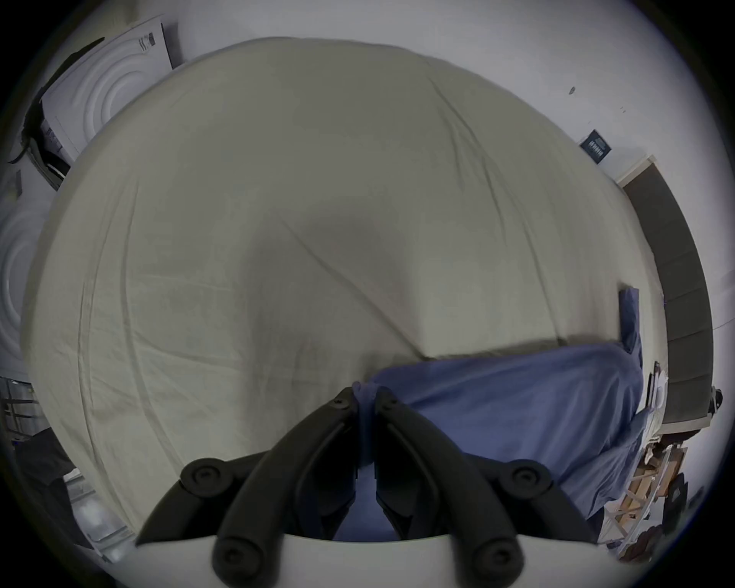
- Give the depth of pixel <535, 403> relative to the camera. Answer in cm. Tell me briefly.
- The distance from the camera to pixel <535, 403> is 14.0cm.
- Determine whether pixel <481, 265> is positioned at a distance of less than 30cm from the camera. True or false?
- true
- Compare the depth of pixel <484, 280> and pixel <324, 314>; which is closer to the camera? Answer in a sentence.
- Between pixel <484, 280> and pixel <324, 314>, the one more in the foreground is pixel <324, 314>.
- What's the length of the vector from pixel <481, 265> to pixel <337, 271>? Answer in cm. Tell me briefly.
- As the crow flies, pixel <481, 265> to pixel <337, 271> is 10.2cm.
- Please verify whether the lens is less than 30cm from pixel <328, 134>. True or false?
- true
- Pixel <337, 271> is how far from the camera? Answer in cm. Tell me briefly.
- The image puts pixel <337, 271> at a depth of 12.3cm.
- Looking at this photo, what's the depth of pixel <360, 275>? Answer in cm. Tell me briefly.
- The range from the camera to pixel <360, 275> is 12.5cm.
